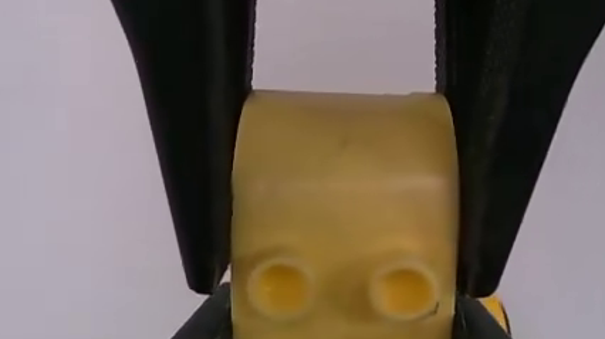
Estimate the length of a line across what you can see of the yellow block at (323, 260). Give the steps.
Physical size ≈ 3.2 cm
Edges: (232, 259), (456, 263)
Size in pixels = sqrt((456 - 232)^2 + (263 - 259)^2) = 224 px
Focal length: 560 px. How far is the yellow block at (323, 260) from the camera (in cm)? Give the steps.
Depth = focal length * physical size / size in pixels = 560 * 3.2 / 224 = 8.0 cm
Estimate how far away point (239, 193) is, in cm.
7.7
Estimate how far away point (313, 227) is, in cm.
7.7
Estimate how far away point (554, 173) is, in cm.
33.8
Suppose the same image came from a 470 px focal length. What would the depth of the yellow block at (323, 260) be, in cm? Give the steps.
Depth = focal length * physical size / size in pixels = 470 * 3.2 / 224 = 6.7 cm
